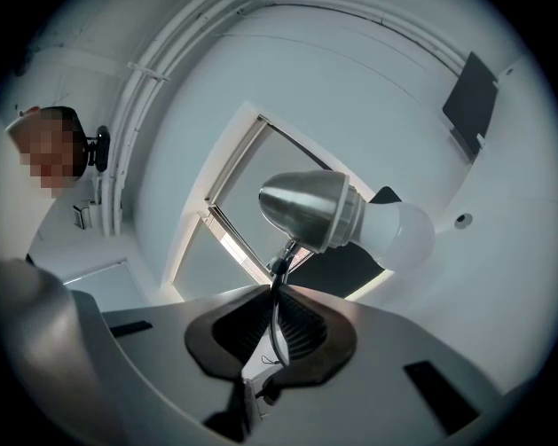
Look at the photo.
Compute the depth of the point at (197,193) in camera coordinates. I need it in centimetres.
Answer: Approx. 84.4 cm
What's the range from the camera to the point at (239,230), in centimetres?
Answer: Approx. 93.1 cm
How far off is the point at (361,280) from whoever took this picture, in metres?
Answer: Approx. 0.444 m
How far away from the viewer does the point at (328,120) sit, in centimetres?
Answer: Approx. 45.3 cm
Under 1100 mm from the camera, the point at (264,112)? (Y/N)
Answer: Y
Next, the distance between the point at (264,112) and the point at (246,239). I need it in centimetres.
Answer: Approx. 79.5 cm
